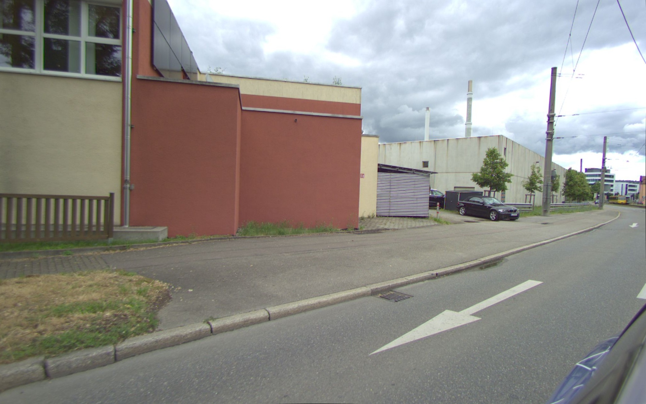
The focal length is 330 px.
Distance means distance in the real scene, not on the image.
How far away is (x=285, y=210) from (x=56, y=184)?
6387 millimetres

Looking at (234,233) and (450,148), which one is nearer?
(234,233)

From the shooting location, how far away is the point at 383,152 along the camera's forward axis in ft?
141

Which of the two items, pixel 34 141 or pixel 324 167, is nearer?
pixel 34 141

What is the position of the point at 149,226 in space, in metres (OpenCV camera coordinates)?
(-4.16, 0.68, 8.21)

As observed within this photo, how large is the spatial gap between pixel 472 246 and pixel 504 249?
90cm

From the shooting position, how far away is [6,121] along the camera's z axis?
26.1 feet

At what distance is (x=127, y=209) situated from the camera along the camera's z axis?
27.1 ft

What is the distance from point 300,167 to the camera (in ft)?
38.8

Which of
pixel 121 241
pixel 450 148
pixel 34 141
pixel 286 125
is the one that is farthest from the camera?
pixel 450 148

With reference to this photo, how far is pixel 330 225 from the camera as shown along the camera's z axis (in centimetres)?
1153

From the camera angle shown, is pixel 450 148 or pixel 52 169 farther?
pixel 450 148

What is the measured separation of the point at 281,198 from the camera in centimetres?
1171

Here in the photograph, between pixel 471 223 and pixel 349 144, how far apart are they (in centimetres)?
831

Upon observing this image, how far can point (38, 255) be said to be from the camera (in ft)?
20.1

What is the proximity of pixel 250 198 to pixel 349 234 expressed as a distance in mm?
3591

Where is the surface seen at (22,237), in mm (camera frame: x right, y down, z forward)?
(-5687, 732, 6420)

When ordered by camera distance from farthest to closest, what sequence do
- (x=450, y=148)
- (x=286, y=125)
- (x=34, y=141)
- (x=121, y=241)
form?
(x=450, y=148)
(x=286, y=125)
(x=34, y=141)
(x=121, y=241)

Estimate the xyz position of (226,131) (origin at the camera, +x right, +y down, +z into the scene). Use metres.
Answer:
(-2.44, -1.70, 8.87)

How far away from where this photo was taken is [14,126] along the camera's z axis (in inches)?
314

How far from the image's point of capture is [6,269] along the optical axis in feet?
17.2

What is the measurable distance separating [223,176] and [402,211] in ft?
33.5

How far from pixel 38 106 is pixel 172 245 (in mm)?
4696
